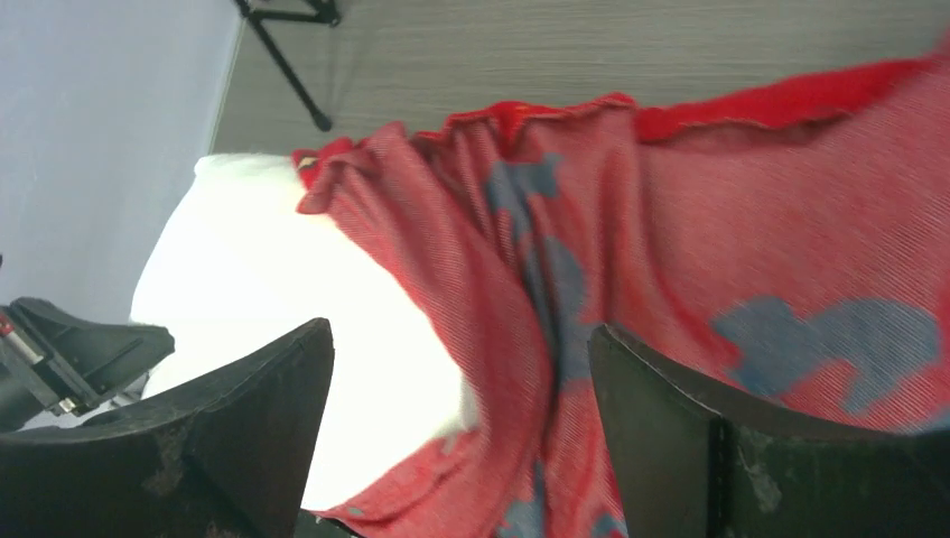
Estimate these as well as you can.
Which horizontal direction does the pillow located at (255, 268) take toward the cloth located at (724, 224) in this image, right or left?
right
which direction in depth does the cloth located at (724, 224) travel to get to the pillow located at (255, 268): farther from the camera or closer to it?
farther
